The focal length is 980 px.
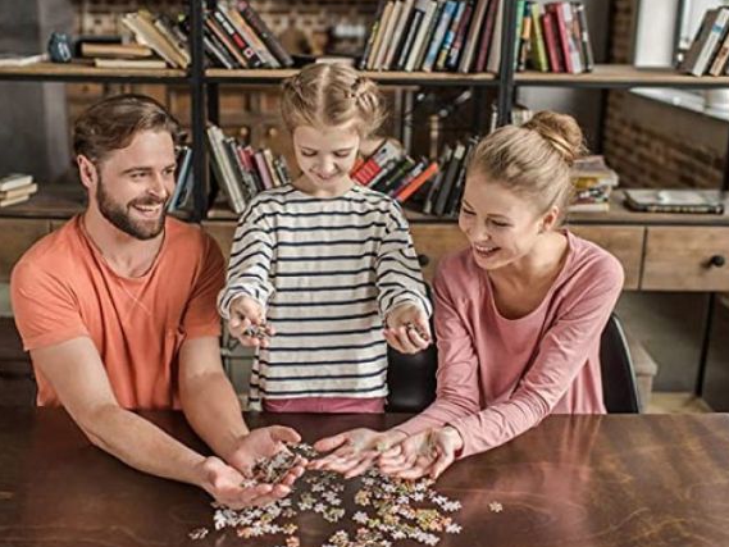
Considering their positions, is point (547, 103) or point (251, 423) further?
point (547, 103)

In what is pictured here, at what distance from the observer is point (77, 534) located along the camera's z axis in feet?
4.60

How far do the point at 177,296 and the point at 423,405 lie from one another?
0.60 m

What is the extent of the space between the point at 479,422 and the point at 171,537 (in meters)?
0.58

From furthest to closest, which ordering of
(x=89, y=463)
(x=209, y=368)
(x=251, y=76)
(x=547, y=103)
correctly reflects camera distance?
(x=547, y=103), (x=251, y=76), (x=209, y=368), (x=89, y=463)

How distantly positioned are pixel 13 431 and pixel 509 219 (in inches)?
38.4

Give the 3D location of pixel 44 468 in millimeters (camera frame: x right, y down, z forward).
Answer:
(-529, 322, 1600)

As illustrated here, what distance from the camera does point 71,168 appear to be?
715cm

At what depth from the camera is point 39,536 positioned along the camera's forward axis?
4.58 ft

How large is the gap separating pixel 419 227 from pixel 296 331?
107cm

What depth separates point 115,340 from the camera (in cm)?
194

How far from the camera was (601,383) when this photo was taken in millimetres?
2102

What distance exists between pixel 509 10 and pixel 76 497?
1.93 meters

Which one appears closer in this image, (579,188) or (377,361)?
(377,361)

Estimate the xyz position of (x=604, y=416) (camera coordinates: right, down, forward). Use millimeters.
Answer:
(450, 270, 1854)

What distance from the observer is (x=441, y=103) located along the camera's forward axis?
3936mm

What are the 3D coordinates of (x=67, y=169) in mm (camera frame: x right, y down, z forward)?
(-2191, -765, 7151)

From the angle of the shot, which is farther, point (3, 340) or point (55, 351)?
point (3, 340)

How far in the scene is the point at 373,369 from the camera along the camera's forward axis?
2.03 m

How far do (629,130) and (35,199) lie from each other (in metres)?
4.09

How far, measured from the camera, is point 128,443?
1.63m

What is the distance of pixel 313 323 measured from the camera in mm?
1993

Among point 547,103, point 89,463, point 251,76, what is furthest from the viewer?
point 547,103
